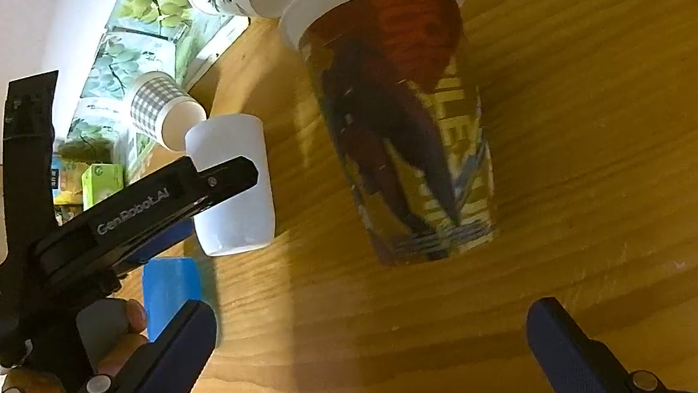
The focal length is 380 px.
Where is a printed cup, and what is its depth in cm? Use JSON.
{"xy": [378, 32], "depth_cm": 12.4}
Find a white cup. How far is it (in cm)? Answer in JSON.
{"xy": [240, 224], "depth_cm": 23.1}
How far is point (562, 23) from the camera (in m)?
0.152
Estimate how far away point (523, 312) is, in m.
0.163
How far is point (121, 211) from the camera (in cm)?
12.6
